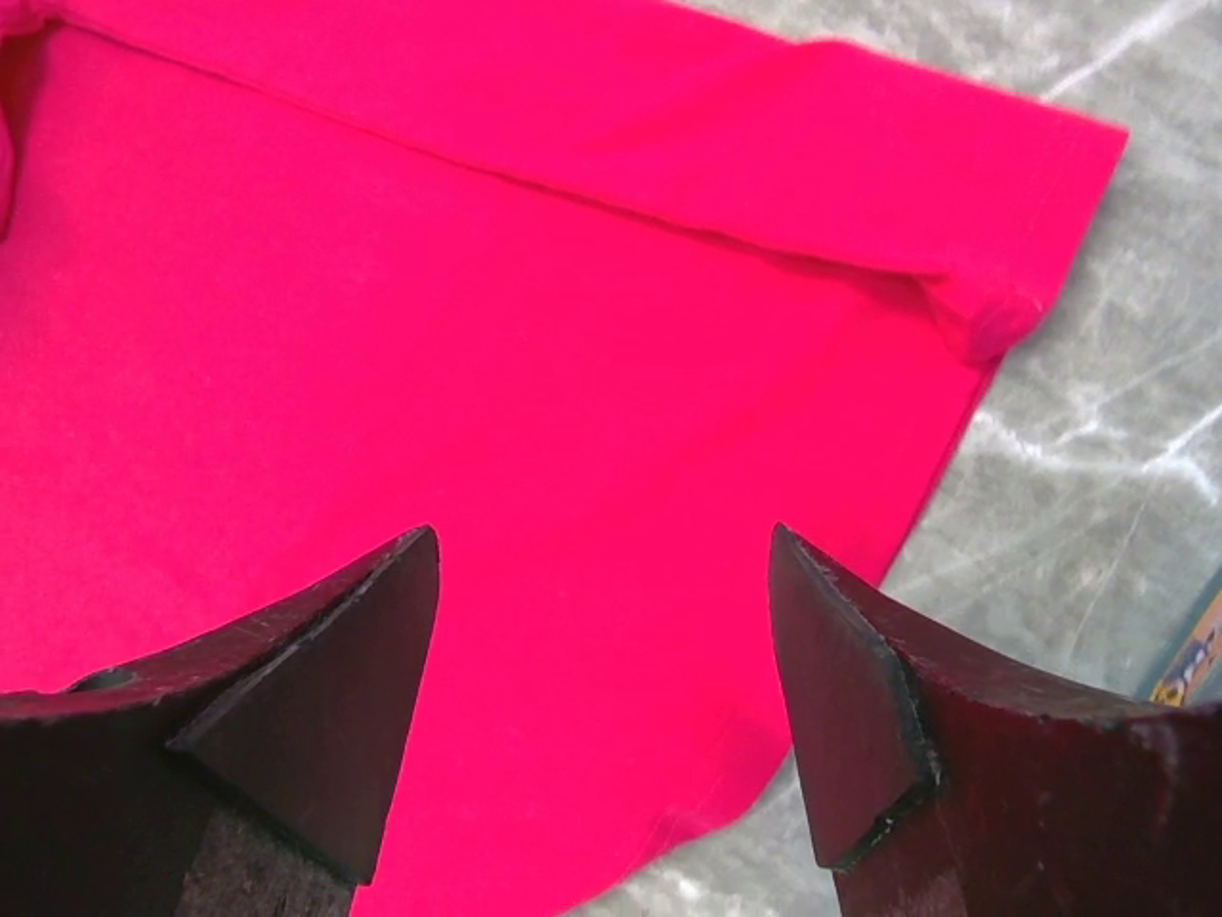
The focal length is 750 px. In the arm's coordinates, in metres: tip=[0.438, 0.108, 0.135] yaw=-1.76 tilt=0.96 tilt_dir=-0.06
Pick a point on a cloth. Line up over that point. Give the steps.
Cloth: at (600, 287)
Where the gripper would land: (673, 531)
Offset right in the image ≈ -0.027 m
Offset up in the image ≈ 0.087 m
Image right, in the arm's axes = (cos(yaw), sin(yaw)) = (cos(-1.76), sin(-1.76)) = (-0.188, -0.982)
Image up, in the arm's axes = (-sin(yaw), cos(yaw)) = (0.982, -0.188)
Move = offset right · image right + offset up · image up = -0.027 · (-0.188, -0.982) + 0.087 · (0.982, -0.188) = (0.091, 0.010) m
Goal = tip + move = (0.438, 0.108) + (0.091, 0.010) = (0.529, 0.118) m
Length of the move = √(0.091² + 0.010²) = 0.092 m
Lined up to begin with (within 0.02 m)? 0.092 ≥ 0.02, so no
